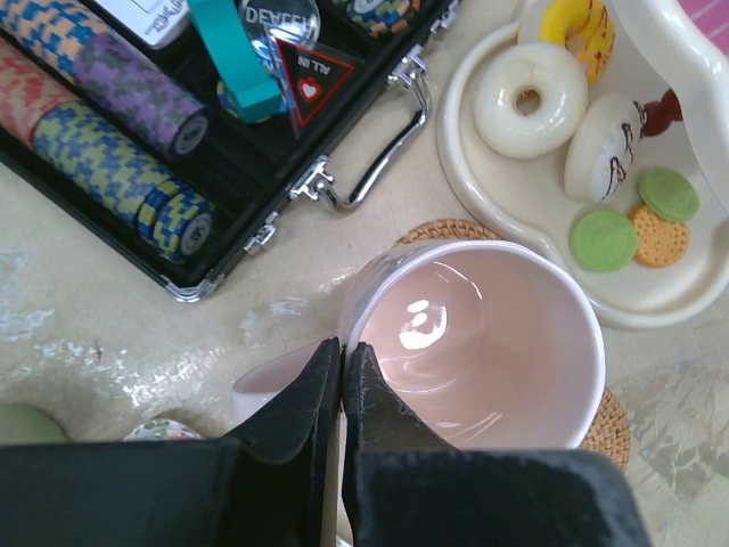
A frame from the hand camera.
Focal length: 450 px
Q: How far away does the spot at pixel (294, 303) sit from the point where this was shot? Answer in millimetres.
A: 290
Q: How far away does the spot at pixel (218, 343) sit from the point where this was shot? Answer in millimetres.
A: 281
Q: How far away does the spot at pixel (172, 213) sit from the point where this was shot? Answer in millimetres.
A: 237
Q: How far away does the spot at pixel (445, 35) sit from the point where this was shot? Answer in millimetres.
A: 317
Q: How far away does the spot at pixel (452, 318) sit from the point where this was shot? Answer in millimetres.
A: 207
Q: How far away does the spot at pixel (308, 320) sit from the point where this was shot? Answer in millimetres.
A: 291
